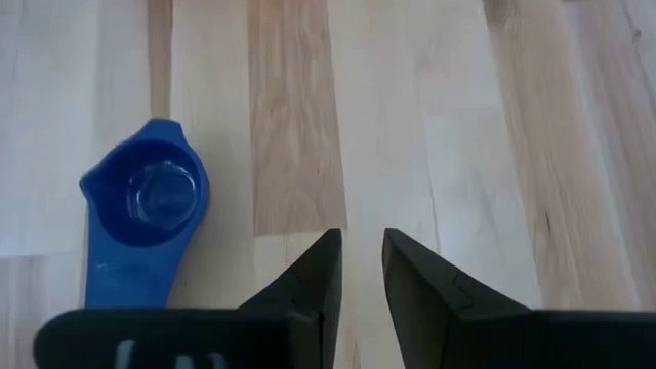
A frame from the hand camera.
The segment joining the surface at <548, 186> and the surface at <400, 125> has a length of 0.080 meters.
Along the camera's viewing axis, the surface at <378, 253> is 0.162 meters out.
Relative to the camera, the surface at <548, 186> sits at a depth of 0.165 meters.
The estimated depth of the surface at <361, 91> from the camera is 0.180 meters.
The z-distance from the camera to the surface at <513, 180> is 0.166 meters.
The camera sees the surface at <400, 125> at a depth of 0.175 meters.
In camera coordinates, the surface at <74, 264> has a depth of 0.168 meters.
